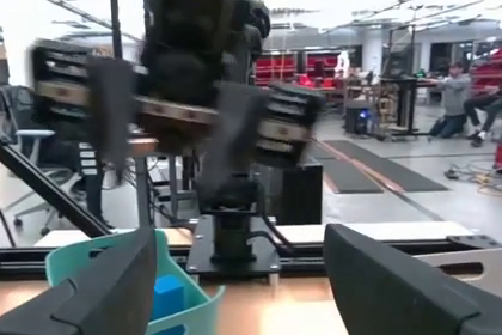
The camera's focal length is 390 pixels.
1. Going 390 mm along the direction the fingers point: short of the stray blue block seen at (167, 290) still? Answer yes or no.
No
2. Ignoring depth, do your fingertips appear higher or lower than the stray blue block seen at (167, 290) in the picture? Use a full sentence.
In the picture, the fingertips appear higher than the stray blue block seen at (167, 290).
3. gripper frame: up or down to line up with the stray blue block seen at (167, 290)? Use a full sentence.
In the end effector's frame, the vertical direction toward the stray blue block seen at (167, 290) is down.
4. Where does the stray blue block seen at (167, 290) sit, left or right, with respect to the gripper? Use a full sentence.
Aligning the TCP with the stray blue block seen at (167, 290) requires a shift to the left.
